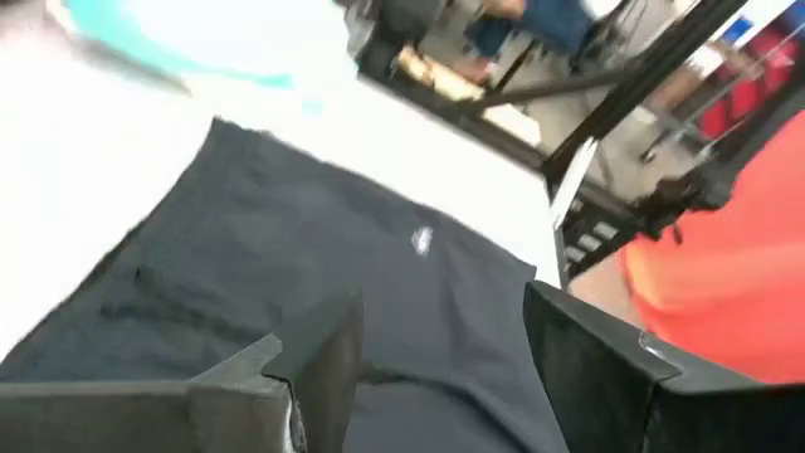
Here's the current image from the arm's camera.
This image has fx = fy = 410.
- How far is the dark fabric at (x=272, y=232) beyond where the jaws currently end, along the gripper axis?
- 0.288 m.
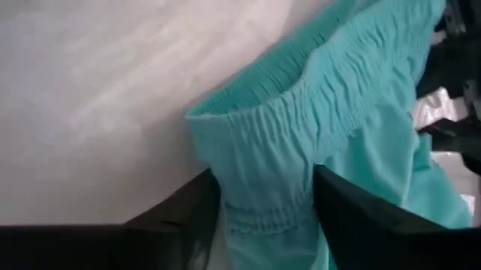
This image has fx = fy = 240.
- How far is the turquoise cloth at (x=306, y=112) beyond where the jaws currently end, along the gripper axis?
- 0.007 m.
